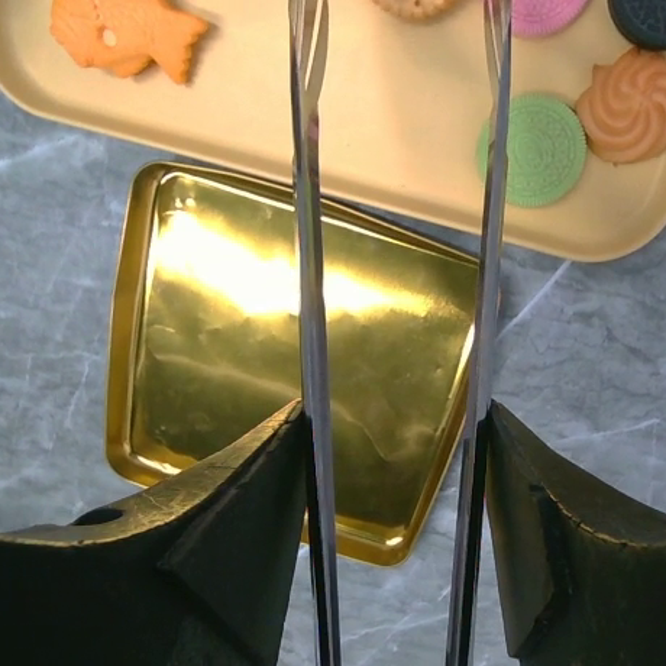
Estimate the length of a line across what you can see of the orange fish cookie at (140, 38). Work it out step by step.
Actual size ≈ 5.9 cm
Endpoints: (51, 29), (195, 44)
Size in the image = sqrt((195 - 51)^2 + (44 - 29)^2) = 145 px
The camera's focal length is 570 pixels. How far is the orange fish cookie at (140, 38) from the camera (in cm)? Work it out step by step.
Depth = focal length * actual size / size in the image = 570 * 5.9 / 145 = 23.2 cm
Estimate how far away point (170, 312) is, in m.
0.287
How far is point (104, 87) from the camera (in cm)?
25.3
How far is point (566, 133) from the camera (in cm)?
22.6
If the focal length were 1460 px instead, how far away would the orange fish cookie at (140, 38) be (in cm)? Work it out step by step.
Depth = focal length * actual size / size in the image = 1460 * 5.9 / 145 = 59.4 cm
